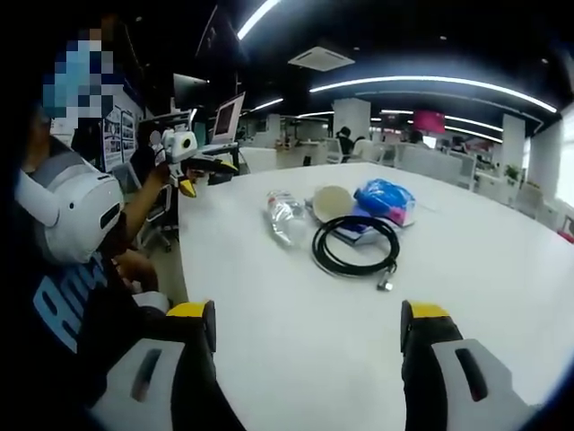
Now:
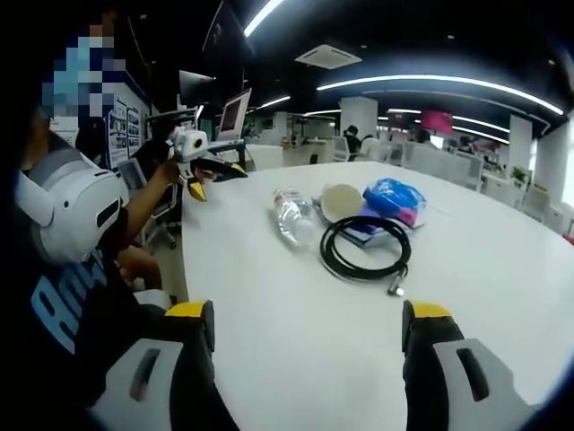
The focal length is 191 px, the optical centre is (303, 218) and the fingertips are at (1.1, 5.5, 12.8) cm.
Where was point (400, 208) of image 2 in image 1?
[390, 208]
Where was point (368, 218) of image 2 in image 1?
[358, 218]
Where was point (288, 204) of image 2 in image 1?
[281, 205]
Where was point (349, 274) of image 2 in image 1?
[340, 271]
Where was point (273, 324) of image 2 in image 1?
[269, 319]
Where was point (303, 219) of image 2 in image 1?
[296, 219]
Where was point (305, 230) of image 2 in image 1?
[298, 230]
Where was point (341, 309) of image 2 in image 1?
[332, 303]
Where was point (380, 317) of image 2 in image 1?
[371, 312]
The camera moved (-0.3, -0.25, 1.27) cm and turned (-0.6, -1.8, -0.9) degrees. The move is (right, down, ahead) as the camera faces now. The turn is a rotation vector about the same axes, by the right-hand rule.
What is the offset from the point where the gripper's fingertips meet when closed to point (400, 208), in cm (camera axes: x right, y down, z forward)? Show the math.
Match in image 1: (390, 208)
Lens distortion: small
Without the rotation = (390, 208) rotated by (0.6, 1.8, 0.9) degrees = (398, 207)
Shift in x = 398 - 400 = -2 px, too small to triangulate
Depth ≈ 32.3 cm
Right of the camera ≈ 17.9 cm
Down from the camera ≈ -1.7 cm
From the fingertips = (right, down, depth) - fingertips = (17.9, -1.7, 32.3) - (1.1, 5.5, 12.8) = (16.8, -7.2, 19.5) cm
Would the fingertips close on that exact spot? no
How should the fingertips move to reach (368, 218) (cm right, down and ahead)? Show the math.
Match in image 1: (358, 218)
Lens distortion: small
Without the rotation = (358, 218) rotated by (0.6, 1.8, 0.9) degrees = (365, 217)
Shift in x = 365 - 368 = -3 px, too small to triangulate
Depth ≈ 29.9 cm
Right of the camera ≈ 10.4 cm
Down from the camera ≈ 0.1 cm
From the fingertips = (right, down, depth) - fingertips = (10.4, 0.1, 29.9) - (1.1, 5.5, 12.8) = (9.3, -5.4, 17.1) cm
Would the fingertips close on that exact spot? no
